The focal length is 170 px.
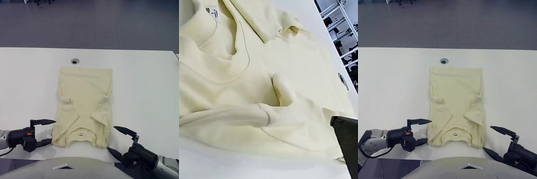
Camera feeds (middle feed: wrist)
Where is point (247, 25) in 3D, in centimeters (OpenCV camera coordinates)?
(-2.6, -7.7, 22.2)

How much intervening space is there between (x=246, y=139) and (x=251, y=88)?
5.2 cm

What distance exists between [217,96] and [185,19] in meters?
0.08

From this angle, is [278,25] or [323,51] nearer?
[278,25]

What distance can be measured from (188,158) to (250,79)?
0.09 metres

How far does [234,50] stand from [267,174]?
0.12 meters

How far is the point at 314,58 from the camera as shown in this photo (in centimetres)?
35.1

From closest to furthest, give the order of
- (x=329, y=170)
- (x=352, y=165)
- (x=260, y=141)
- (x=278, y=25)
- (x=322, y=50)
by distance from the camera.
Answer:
(x=352, y=165) → (x=260, y=141) → (x=329, y=170) → (x=278, y=25) → (x=322, y=50)

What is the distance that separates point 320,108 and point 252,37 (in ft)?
0.39

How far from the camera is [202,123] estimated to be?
0.333 ft

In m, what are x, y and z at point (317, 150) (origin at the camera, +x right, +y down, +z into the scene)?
(0.051, 0.064, 0.184)

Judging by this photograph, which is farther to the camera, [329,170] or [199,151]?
[329,170]

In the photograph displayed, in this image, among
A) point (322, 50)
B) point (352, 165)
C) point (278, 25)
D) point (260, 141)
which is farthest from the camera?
point (322, 50)

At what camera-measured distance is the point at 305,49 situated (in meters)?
0.34

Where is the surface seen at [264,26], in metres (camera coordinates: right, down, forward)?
(-0.006, -0.081, 0.239)

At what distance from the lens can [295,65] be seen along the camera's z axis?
0.27 meters

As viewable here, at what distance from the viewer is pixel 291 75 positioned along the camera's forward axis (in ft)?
0.81

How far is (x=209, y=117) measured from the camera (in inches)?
4.00

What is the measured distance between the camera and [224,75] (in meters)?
0.13

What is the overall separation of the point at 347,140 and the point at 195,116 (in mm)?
82

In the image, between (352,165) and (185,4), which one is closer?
(352,165)

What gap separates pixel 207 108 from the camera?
110 mm

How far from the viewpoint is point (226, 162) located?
11.4cm
